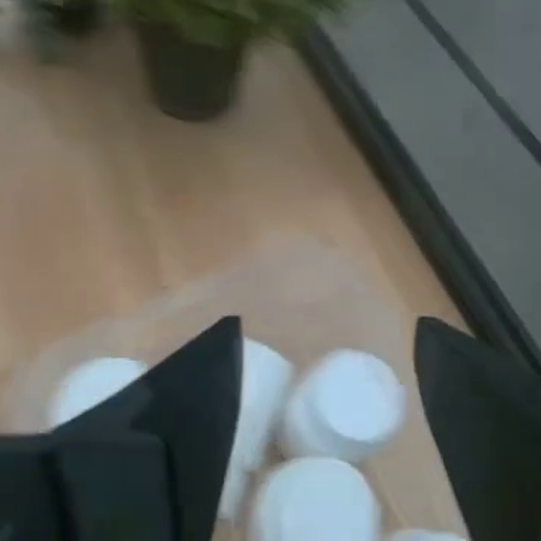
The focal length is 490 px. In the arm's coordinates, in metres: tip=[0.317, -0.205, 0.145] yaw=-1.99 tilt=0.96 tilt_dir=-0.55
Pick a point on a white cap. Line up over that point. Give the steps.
White cap: pixel (101, 376)
Spot straight below the gripper: (254, 466)
Offset right in the picture ≈ -0.062 m
Offset up in the picture ≈ 0.021 m
Picture right, in the arm's axes = (cos(yaw), sin(yaw)) = (cos(-1.99), sin(-1.99)) = (-0.407, -0.913)
Picture up, in the arm's axes = (-sin(yaw), cos(yaw)) = (0.913, -0.407)
Move = offset right · picture right + offset up · picture up = -0.062 · (-0.407, -0.913) + 0.021 · (0.913, -0.407) = (0.044, 0.048) m
Goal = tip + move = (0.317, -0.205) + (0.044, 0.048) = (0.361, -0.157) m
Length of the move = √(0.044² + 0.048²) = 0.065 m
Lined up before the move (within 0.02 m)? 0.065 ≥ 0.02, so no
